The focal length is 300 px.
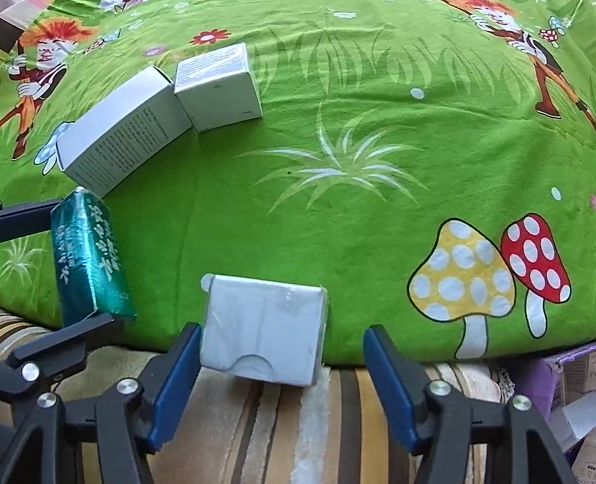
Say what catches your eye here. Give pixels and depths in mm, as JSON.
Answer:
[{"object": "small grey-white box", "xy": [264, 328], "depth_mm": 94}]

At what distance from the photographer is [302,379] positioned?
88 mm

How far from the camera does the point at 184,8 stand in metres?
0.26

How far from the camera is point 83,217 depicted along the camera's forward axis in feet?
0.38

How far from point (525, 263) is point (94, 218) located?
0.763ft

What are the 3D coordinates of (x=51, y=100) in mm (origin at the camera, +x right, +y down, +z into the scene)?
(-286, -169, 232)

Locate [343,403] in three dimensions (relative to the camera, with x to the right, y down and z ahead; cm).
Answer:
(1.8, 6.2, 10.3)

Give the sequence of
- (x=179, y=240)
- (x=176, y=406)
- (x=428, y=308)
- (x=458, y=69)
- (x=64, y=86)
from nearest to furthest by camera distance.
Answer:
(x=176, y=406), (x=428, y=308), (x=179, y=240), (x=458, y=69), (x=64, y=86)

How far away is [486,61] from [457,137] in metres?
0.12

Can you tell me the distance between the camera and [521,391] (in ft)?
0.40

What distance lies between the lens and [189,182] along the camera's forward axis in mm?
168

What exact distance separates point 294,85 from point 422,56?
11.2cm

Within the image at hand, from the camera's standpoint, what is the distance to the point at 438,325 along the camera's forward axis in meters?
0.13

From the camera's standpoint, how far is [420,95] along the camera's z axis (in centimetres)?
17.6

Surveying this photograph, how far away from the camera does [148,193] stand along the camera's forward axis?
0.552ft

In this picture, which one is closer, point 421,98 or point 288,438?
point 288,438

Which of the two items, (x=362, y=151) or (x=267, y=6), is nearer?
(x=362, y=151)
